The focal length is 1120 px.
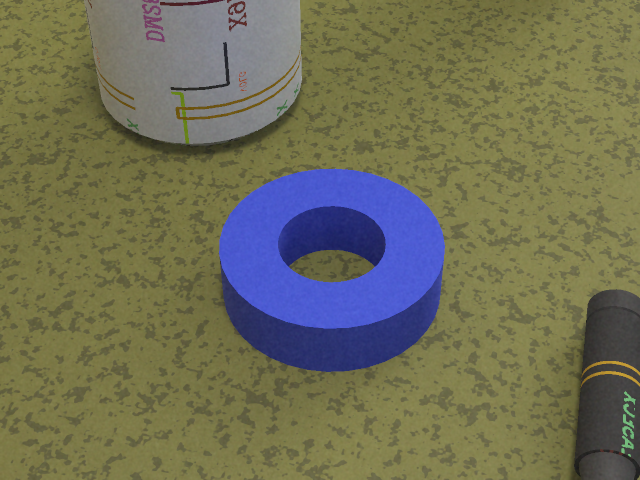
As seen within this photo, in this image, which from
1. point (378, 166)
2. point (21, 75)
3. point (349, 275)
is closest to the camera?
point (349, 275)

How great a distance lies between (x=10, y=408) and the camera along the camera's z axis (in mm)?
313

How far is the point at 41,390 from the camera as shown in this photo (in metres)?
0.318

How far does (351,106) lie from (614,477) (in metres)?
0.180

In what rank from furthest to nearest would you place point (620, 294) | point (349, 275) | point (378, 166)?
point (378, 166) → point (349, 275) → point (620, 294)

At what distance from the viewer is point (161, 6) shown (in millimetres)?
347

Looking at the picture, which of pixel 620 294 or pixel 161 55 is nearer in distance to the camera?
pixel 620 294

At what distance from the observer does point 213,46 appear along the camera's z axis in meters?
0.359

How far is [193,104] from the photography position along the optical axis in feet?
1.225

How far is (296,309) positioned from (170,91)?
0.324ft

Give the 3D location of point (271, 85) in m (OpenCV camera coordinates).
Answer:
(-0.017, -0.053, 0.383)

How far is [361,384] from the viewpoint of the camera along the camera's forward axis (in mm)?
319

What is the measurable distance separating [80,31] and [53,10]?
20mm

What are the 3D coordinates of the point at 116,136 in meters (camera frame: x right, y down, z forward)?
(-0.072, -0.037, 0.398)

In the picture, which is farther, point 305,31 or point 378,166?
point 305,31

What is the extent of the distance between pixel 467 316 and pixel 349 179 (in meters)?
0.057

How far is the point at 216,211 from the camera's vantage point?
370 millimetres

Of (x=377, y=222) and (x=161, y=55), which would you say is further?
(x=161, y=55)

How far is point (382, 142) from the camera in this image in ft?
1.294

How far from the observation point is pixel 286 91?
392mm

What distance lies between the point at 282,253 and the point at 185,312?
0.034m

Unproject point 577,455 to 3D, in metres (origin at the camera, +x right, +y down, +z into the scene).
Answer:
(0.066, 0.055, 0.288)

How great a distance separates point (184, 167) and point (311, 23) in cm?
9.7
